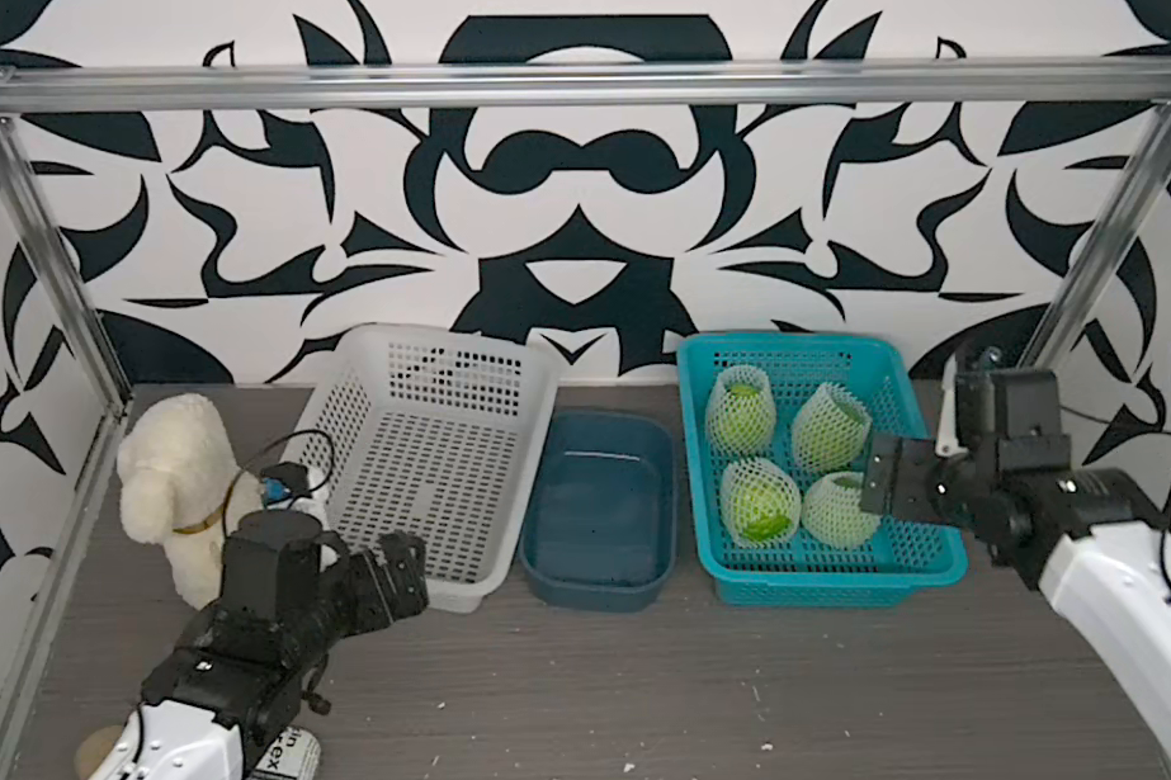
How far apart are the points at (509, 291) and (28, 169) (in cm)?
53.5
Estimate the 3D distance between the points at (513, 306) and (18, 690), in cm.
69.6
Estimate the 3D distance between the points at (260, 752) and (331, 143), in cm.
67.2
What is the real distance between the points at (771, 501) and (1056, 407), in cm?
40.1
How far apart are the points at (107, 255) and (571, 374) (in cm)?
57.4
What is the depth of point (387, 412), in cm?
119.2
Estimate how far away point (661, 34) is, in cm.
93.0
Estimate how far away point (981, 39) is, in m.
0.94
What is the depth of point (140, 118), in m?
0.99
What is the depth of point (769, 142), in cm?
101.7
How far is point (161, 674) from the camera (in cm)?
59.7
